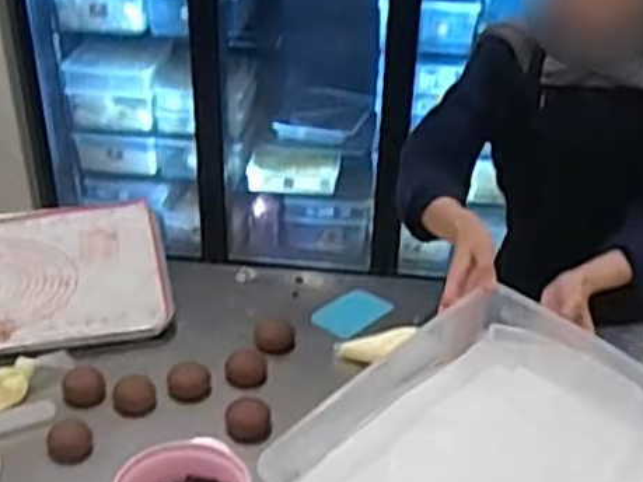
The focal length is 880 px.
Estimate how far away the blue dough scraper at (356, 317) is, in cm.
133.8
